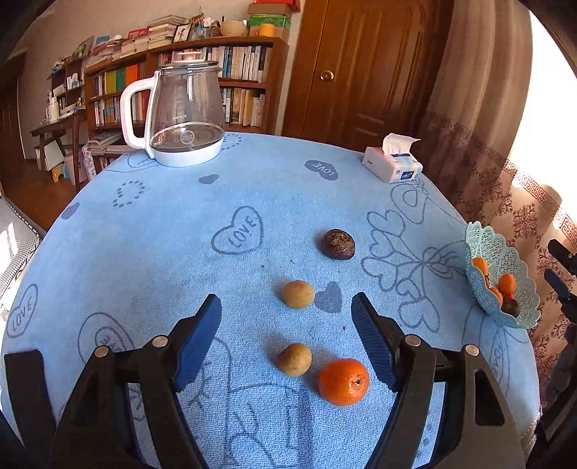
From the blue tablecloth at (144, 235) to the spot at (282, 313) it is 7.1 in.
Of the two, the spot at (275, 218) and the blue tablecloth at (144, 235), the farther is the spot at (275, 218).
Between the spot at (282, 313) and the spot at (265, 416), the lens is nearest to the spot at (265, 416).
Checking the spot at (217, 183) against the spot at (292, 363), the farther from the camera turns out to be the spot at (217, 183).
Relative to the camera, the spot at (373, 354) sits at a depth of 3.2 in.
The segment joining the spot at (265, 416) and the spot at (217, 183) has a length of 11.9 in.
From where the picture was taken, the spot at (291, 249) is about 10.0 in away.
